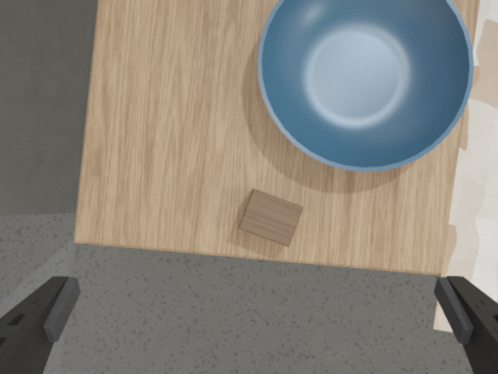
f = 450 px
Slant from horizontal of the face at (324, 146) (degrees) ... 45
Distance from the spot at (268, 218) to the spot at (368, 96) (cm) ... 11.8
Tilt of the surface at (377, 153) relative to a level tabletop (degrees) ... 44
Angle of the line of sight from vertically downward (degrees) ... 2
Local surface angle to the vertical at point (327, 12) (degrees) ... 58
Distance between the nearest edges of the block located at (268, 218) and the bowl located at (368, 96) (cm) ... 3.3
